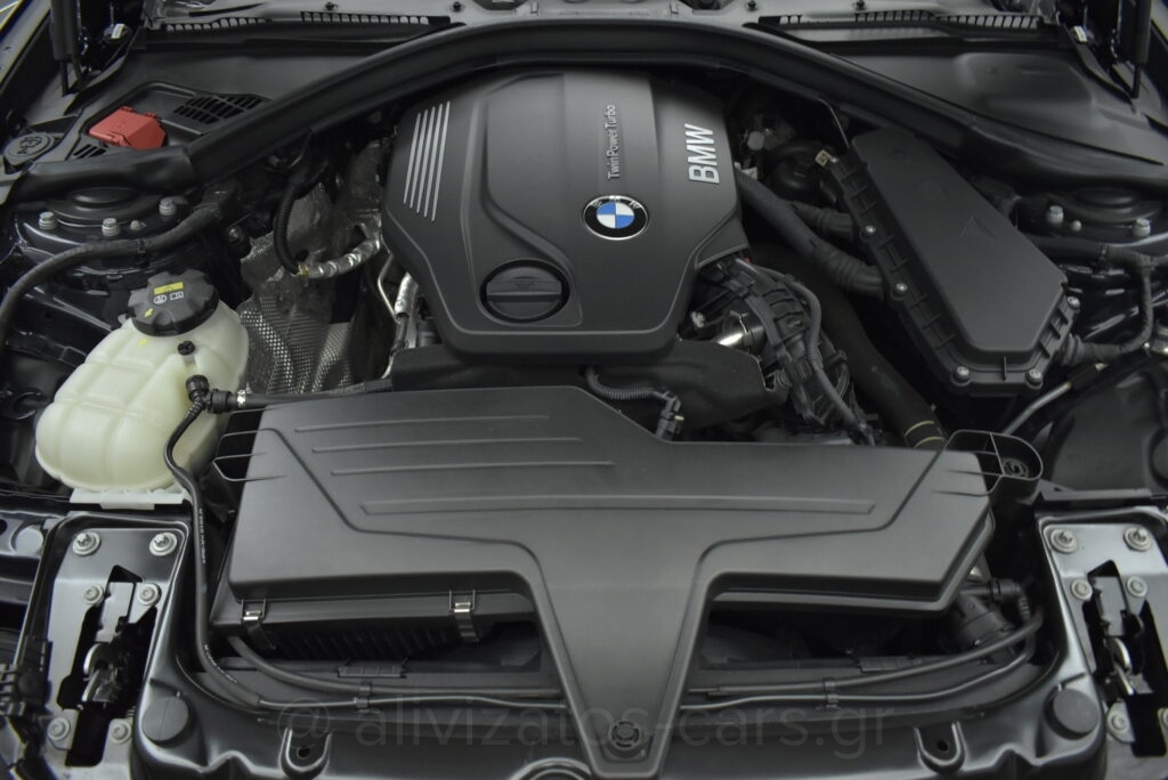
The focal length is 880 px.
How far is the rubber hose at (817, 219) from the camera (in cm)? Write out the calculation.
Endpoints: (793, 208), (852, 221)
Physical size ≈ 6.9 cm
Apparent size = √((852 - 793)² + (221 - 208)²) = 60 px
Depth = focal length × physical size / apparent size = 880 × 6.9 / 60 = 101.2 cm
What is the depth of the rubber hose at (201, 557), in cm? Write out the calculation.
Endpoints: (187, 411), (248, 709)
Physical size ≈ 26.0 cm
Apparent size = √((248 - 187)² + (709 - 411)²) = 304 px
Depth = focal length × physical size / apparent size = 880 × 26.0 / 304 = 75.3 cm
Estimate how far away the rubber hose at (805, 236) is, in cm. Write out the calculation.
Endpoints: (736, 185), (883, 295)
Physical size ≈ 20.7 cm
Apparent size = √((883 - 736)² + (295 - 185)²) = 184 px
Depth = focal length × physical size / apparent size = 880 × 20.7 / 184 = 99.0 cm
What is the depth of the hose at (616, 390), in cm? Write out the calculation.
Endpoints: (584, 375), (656, 397)
Physical size ≈ 7.4 cm
Apparent size = √((656 - 584)² + (397 - 375)²) = 75 px
Depth = focal length × physical size / apparent size = 880 × 7.4 / 75 = 86.8 cm
